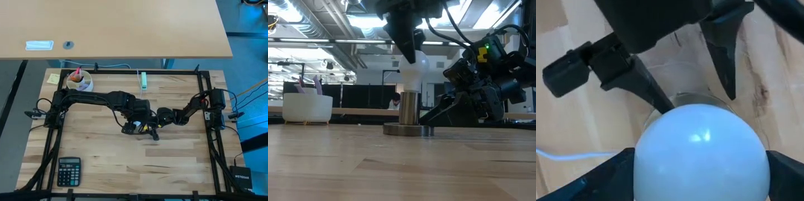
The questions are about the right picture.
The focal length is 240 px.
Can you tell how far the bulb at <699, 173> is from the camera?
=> About 88 mm
